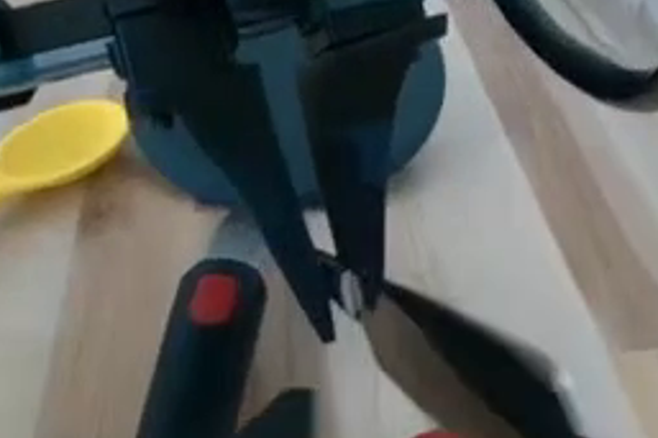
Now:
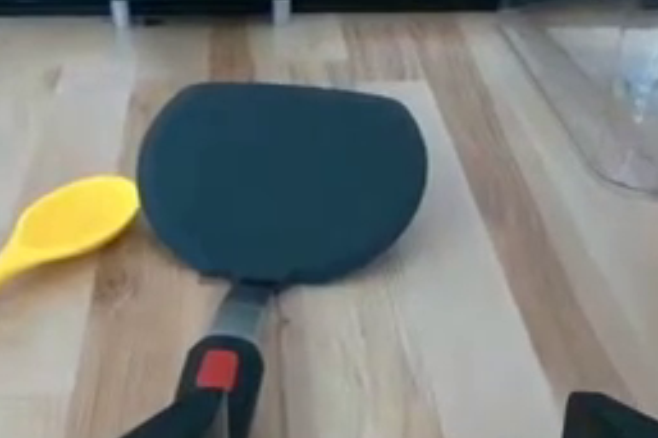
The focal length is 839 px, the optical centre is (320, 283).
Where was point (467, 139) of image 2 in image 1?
[487, 54]
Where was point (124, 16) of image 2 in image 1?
out of view
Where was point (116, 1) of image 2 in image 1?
out of view
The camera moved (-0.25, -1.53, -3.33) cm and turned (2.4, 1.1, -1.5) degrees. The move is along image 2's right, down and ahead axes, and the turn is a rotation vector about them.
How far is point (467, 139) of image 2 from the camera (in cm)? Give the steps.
In image 1: (487, 54)
Lens distortion: small
With the camera's turn undone = (487, 54) rotated by (-2.4, -1.1, 1.5) degrees = (474, 96)
Disparity in y = 96 - 139 = -43 px
Pixels from centre = 96 - 283 = -187 px
Depth = (focal length · move down - pixels from centre · move ahead) / disparity = (839 · (-1.53) - (-187) · (-3.33)) / (-43) = (-1283.67 - 622.71) / (-43) = -1906.38 / (-43) = 44.3 cm
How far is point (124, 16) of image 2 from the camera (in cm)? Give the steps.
In image 1: out of view, so can't triangulate
Depth by eye ≈ 54.6 cm
